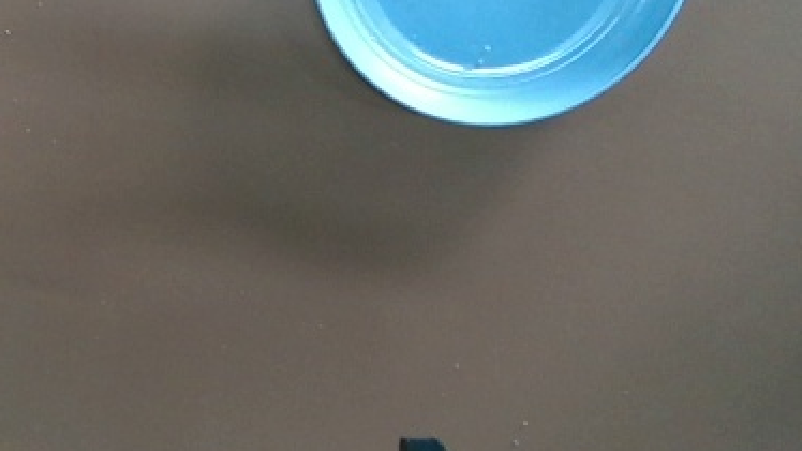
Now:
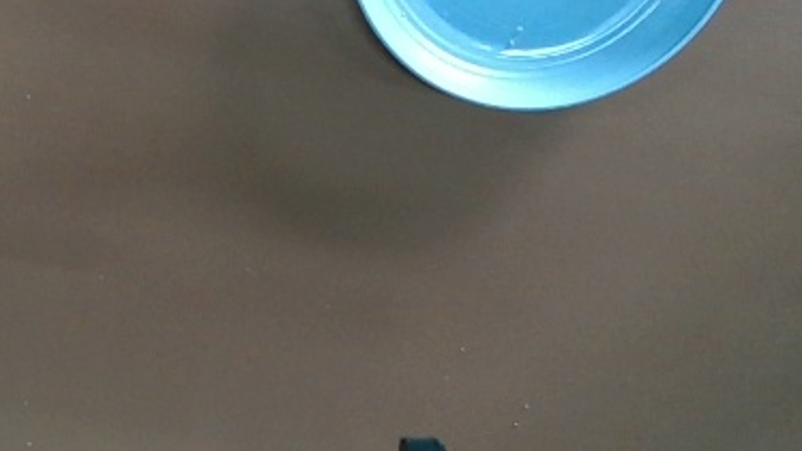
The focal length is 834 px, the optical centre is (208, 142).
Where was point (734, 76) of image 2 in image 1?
[702, 85]
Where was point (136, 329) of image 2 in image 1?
[138, 352]
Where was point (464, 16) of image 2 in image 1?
[432, 38]
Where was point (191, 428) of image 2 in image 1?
[197, 449]
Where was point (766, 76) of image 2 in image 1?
[734, 84]
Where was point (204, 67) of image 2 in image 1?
[190, 96]
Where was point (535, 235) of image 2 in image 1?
[519, 248]
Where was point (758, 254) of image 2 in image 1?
[743, 262]
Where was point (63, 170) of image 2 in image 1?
[63, 199]
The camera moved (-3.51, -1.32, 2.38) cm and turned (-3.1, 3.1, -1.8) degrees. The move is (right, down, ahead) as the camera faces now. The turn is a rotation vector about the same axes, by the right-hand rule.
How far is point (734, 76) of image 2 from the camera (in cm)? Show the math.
In image 1: (702, 85)
Lens distortion: small
With the camera's turn undone = (702, 85) rotated by (3.1, -3.1, 1.8) degrees = (647, 56)
Disparity in x = 647 - 734 = -87 px
Pixels from centre = 647 - 208 = 439 px
Depth = (focal length · move right - pixels from centre · move ahead) / disparity = (834 · (-3.51) - 439 · 2.38) / (-87) = (-2927.34 - 1044.82) / (-87) = -3972.16 / (-87) = 45.7 cm
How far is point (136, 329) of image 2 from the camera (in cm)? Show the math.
In image 1: (138, 352)
Lens distortion: small
With the camera's turn undone = (138, 352) rotated by (3.1, -3.1, 1.8) degrees = (88, 303)
Disparity in x = 88 - 136 = -48 px
Pixels from centre = 88 - 208 = -120 px
Depth = (focal length · move right - pixels from centre · move ahead) / disparity = (834 · (-3.51) - (-120) · 2.38) / (-48) = (-2927.34 - (-285.6)) / (-48) = -2641.74 / (-48) = 55.0 cm
